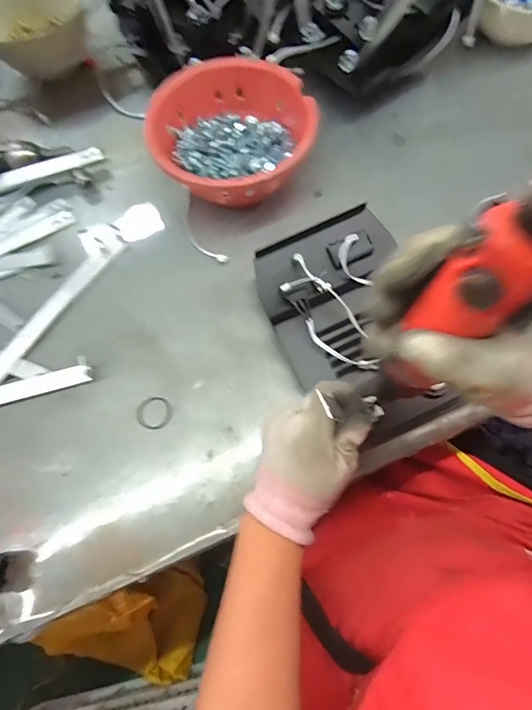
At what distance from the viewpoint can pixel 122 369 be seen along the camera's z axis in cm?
41.4

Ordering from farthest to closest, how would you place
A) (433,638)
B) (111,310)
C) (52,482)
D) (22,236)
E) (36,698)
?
(36,698) → (22,236) → (111,310) → (52,482) → (433,638)

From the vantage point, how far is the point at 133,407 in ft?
1.326

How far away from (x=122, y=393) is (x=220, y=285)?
147 millimetres

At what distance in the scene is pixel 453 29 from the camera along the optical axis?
508 mm

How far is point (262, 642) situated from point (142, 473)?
0.554ft

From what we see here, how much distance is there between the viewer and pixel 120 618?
78.0 centimetres

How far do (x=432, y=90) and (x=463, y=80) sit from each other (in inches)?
1.63

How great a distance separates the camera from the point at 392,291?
0.222 meters

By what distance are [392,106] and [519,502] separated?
1.589ft

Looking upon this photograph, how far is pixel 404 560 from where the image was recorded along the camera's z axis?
41.1cm

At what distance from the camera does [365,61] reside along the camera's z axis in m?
0.475

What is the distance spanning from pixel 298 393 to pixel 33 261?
32.7cm

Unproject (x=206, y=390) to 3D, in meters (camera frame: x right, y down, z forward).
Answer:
(-0.058, 0.035, 0.409)

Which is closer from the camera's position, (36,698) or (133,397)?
(133,397)

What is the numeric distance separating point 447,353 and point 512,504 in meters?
0.325

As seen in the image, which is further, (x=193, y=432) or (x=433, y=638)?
(x=193, y=432)

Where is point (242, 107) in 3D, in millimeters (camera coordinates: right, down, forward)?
(-28, -298, 506)

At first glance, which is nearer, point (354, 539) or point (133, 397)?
point (133, 397)

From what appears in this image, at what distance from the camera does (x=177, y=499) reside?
0.369m

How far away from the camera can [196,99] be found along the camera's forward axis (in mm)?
485

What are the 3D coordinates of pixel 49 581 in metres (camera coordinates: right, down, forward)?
(-0.179, 0.187, 0.346)

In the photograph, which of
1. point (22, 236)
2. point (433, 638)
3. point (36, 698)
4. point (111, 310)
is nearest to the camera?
point (433, 638)
